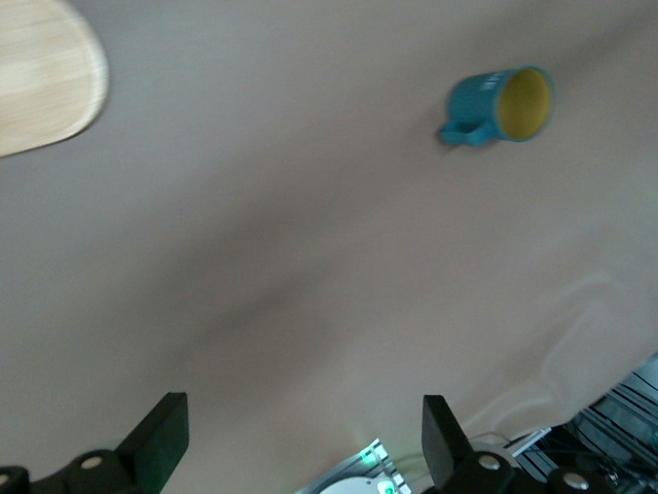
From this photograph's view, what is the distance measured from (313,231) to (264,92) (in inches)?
6.66

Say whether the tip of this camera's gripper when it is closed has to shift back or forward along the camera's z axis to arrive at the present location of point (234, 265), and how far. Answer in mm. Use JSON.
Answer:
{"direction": "forward", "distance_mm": 313}

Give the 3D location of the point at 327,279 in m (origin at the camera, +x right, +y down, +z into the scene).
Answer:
(-0.006, 0.037, 0.525)

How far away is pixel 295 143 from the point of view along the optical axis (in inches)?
17.99

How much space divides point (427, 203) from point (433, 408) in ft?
1.414

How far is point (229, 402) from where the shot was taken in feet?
1.751

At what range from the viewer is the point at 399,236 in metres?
0.541

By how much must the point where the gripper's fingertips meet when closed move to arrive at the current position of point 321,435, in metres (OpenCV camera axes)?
(-0.006, 0.218, 0.440)

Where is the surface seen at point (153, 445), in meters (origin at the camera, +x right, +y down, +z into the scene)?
(-0.055, 0.059, 0.121)

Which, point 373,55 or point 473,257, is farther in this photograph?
point 473,257

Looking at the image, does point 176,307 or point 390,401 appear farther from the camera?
point 390,401

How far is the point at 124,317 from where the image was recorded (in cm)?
45.3

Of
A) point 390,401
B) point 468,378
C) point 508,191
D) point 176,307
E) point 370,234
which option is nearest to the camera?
point 176,307

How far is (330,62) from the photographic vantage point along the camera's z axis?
17.43 inches

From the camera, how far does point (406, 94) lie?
484mm

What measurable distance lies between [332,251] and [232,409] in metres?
0.253

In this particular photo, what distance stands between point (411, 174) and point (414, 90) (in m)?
0.103

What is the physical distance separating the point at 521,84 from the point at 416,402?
0.488 metres

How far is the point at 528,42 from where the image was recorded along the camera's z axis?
0.519 metres

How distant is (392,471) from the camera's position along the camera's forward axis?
0.683 m

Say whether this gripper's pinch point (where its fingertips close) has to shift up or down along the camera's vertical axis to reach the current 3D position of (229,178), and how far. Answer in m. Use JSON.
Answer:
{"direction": "up", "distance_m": 0.143}

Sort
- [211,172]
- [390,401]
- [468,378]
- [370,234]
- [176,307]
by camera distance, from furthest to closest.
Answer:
[468,378] > [390,401] > [370,234] > [176,307] > [211,172]

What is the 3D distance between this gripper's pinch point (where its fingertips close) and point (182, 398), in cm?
4.9

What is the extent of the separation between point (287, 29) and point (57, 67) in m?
0.222

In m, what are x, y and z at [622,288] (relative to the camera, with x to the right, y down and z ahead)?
(0.542, 0.070, 0.738)

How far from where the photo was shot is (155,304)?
460 mm
